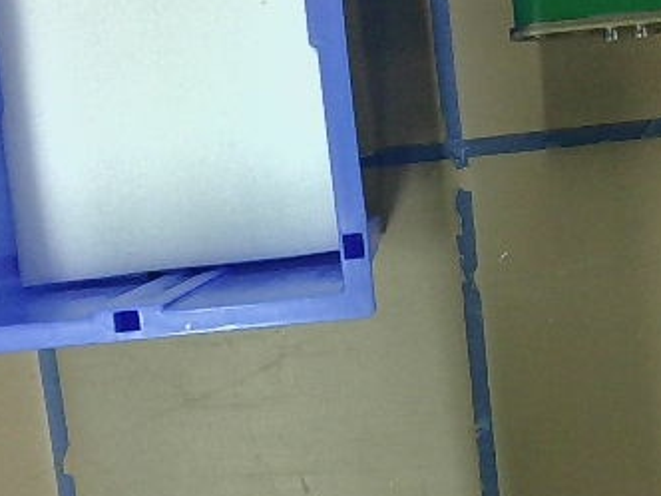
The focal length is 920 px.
* **depth at pixel column 46, row 423:** 21.2 inches
* **direct distance the white foam liner located at column 146, row 30–pixel column 570, row 381:** 11.6 inches
* **pixel column 437, row 269 range from camera:** 20.0 inches
* **true distance pixel column 221, row 54 to pixel column 118, row 391:** 7.8 inches
* **camera range to pixel column 186, row 397:** 20.8 inches
* **line length pixel column 440, row 407 to pixel column 46, row 423:** 8.9 inches
